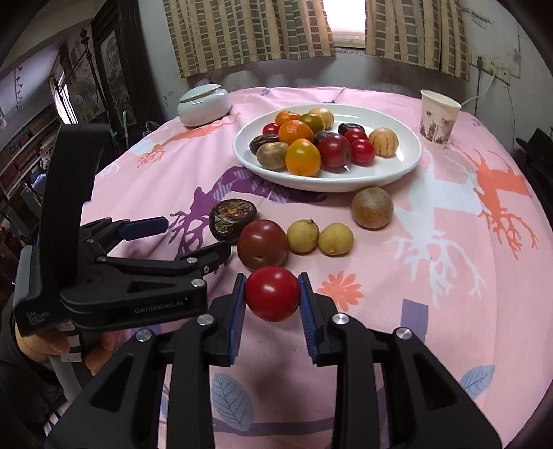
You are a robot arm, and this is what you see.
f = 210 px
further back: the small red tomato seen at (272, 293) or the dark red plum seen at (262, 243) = the dark red plum
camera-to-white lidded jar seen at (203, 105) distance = 413 mm
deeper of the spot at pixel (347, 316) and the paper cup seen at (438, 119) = the paper cup seen at (438, 119)
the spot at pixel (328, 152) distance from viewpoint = 213 mm
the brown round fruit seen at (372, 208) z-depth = 167 mm
